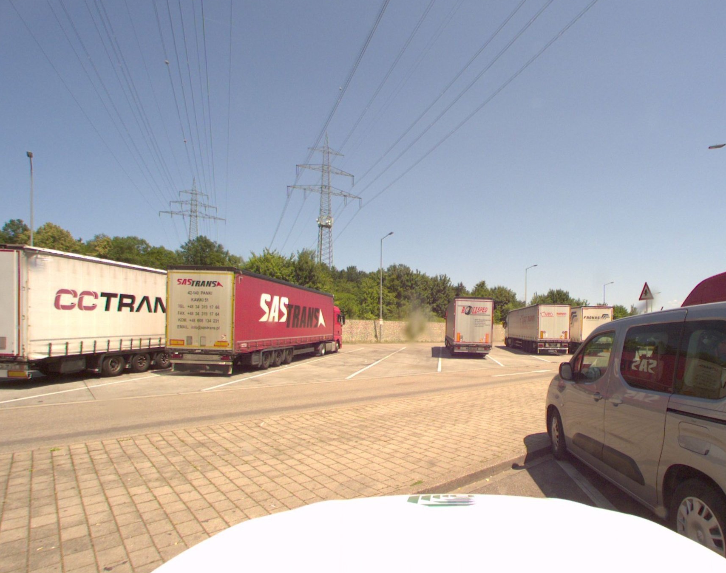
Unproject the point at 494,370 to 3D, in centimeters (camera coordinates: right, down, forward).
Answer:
(621, 384, 1837)

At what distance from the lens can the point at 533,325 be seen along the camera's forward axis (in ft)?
103

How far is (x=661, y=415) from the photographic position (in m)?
2.49

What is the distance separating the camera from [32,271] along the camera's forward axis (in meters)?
13.6

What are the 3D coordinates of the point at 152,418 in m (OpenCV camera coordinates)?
(-3.87, 2.49, 8.34)

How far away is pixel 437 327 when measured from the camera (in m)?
54.7

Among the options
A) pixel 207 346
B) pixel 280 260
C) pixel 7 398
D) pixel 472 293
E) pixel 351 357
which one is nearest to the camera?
pixel 7 398

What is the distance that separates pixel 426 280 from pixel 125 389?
48850 mm

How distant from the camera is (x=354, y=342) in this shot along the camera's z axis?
46.9 metres

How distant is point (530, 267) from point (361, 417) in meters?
64.9

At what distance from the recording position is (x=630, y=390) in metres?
2.96

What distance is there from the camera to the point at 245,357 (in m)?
17.6

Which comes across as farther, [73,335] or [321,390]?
[73,335]

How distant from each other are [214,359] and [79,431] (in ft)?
29.6

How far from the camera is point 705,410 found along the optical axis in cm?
209

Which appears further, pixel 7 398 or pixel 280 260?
pixel 280 260

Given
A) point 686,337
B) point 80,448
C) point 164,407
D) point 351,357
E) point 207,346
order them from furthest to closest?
1. point 351,357
2. point 207,346
3. point 164,407
4. point 80,448
5. point 686,337

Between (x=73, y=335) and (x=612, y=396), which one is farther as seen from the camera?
(x=73, y=335)

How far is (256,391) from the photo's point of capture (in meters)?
12.3

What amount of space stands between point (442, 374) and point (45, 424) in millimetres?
12444

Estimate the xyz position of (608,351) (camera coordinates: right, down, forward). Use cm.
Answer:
(230, 58, 350)

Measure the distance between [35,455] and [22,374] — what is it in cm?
993

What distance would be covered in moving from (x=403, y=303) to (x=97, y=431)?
48421mm
